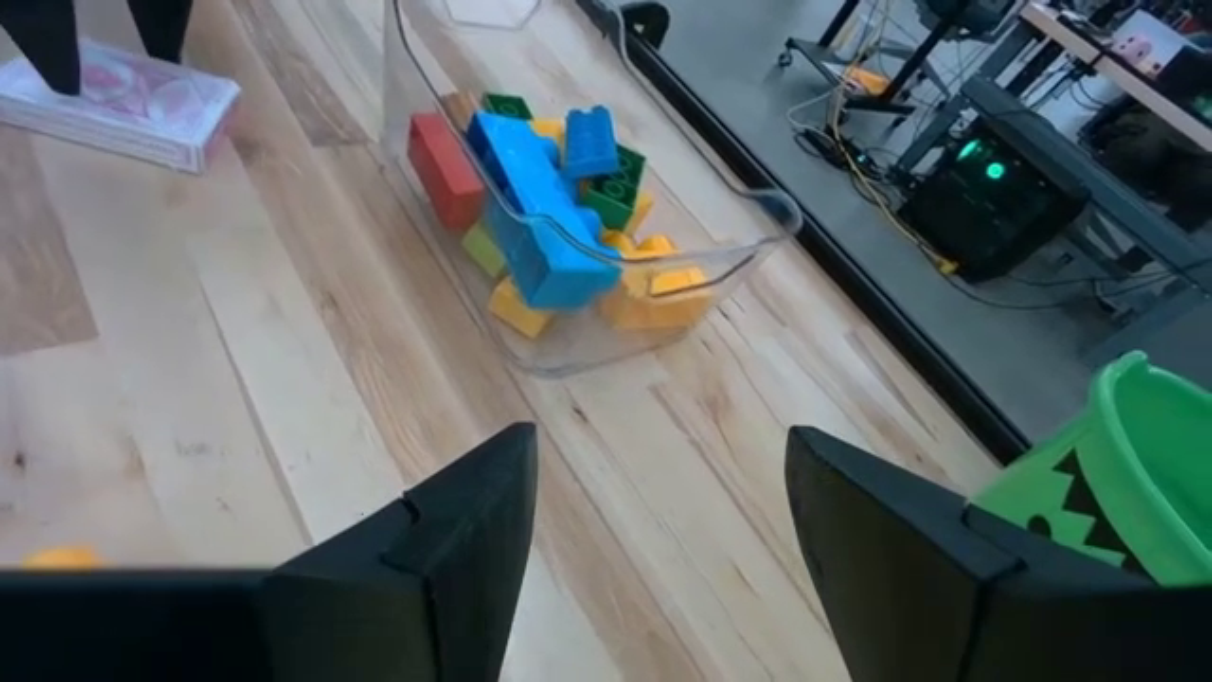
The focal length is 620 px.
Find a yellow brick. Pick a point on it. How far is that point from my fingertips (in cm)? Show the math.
Where the fingertips would meet: pixel (664, 448), depth ≈ 10.9 cm
Yellow brick: pixel (523, 319), depth ≈ 35.4 cm
Ahead = object depth − fingertip depth = 35.4 − 10.9 = 24.5 cm
Right of the fingertips ≈ -5.7 cm
Down from the fingertips ≈ -3.2 cm
Distance = √(ahead² + right² + down²) = √(24.5² + (-5.7)² + (-3.2)²) = 25.4 cm
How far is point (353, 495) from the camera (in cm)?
26.9
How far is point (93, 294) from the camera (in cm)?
27.7
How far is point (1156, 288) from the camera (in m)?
3.005
